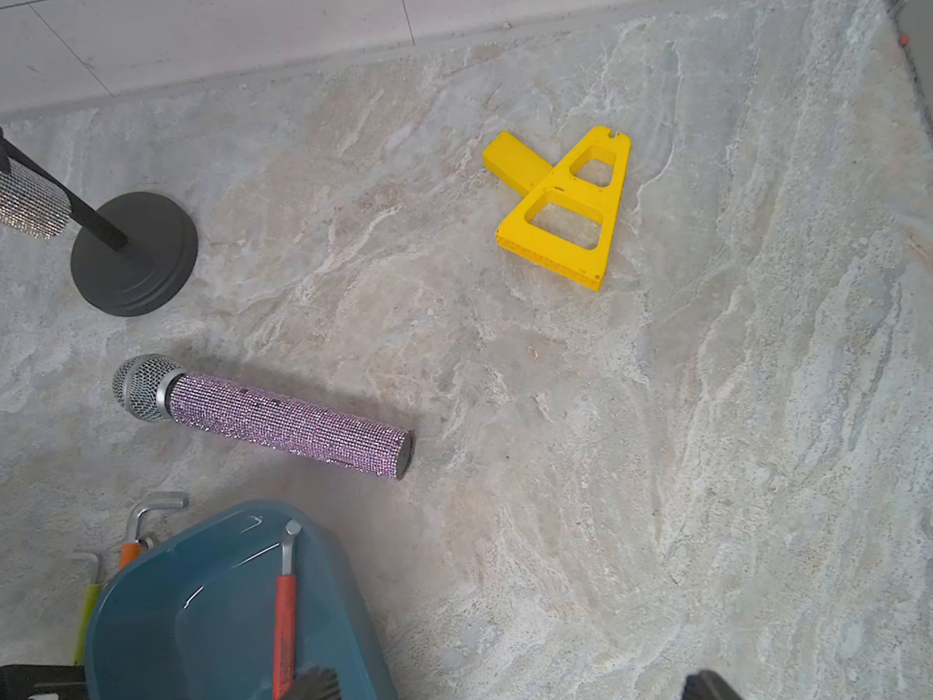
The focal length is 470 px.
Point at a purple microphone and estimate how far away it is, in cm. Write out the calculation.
Pixel: (160, 393)
Opposite edges: (114, 375), (407, 465)
Size in pixels = sqrt((407 - 114)^2 + (465 - 375)^2) = 307 px
Actual size: about 26.5 cm
Depth = focal length * actual size / size in pixels = 470 * 26.5 / 307 = 40.6 cm
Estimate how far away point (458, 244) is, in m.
0.442
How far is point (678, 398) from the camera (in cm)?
38.0
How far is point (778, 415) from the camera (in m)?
0.365
